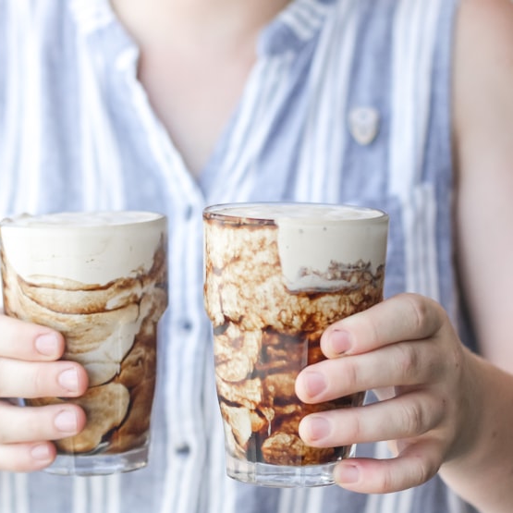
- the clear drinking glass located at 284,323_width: 0.074 m
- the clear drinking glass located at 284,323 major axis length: 0.123 m
